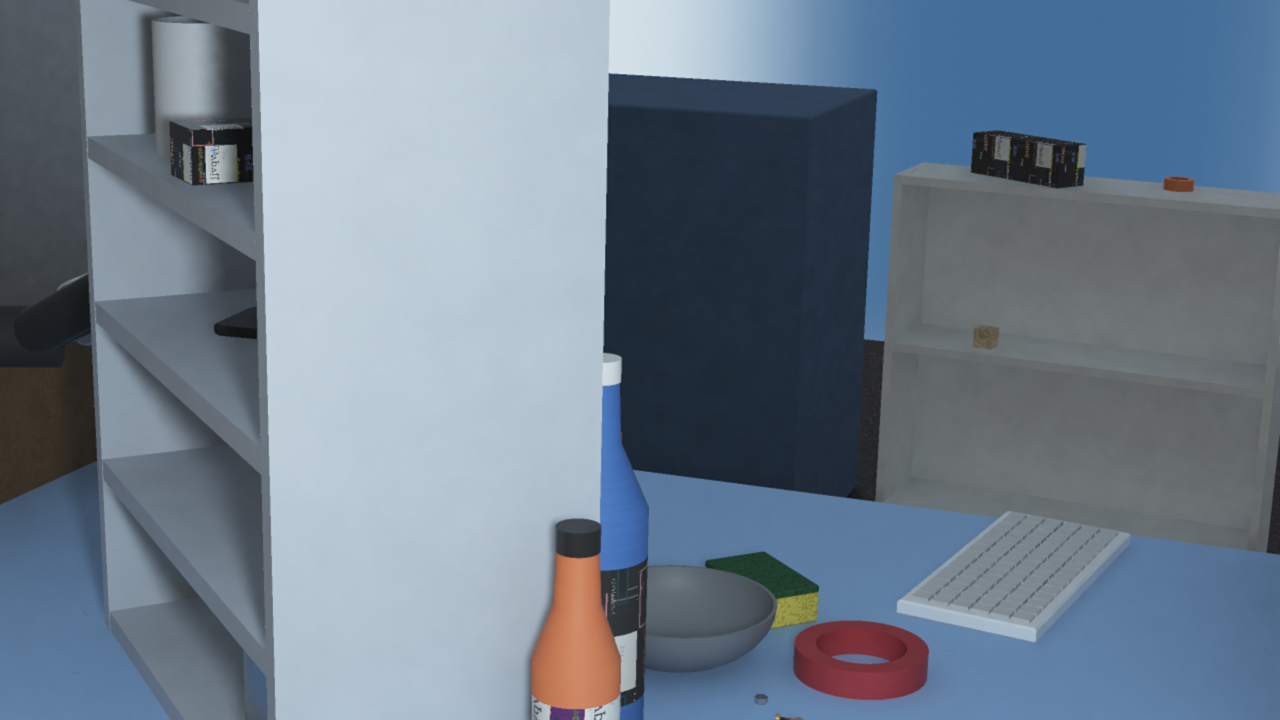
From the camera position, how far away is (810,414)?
161.04 inches

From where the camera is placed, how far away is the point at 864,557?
1.882 m

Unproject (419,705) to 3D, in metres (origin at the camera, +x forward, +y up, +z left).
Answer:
(1.274, -0.229, 0.146)

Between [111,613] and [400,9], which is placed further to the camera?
[111,613]

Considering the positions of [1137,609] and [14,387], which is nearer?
[1137,609]

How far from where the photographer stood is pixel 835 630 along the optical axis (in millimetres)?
1636

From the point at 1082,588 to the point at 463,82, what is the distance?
88.8 centimetres

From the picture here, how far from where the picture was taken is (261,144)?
113.6 centimetres

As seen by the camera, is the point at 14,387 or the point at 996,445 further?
the point at 996,445

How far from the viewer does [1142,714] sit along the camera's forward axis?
60.68 inches

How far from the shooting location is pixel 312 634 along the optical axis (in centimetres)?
122.5

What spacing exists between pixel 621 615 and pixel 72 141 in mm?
4121

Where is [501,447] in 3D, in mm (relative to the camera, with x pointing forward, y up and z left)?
(1259, -57, 91)

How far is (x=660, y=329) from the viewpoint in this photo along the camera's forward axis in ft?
13.255

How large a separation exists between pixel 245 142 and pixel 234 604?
12.62 inches

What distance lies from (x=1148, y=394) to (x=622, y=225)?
1.167 m

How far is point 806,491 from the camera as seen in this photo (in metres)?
4.130
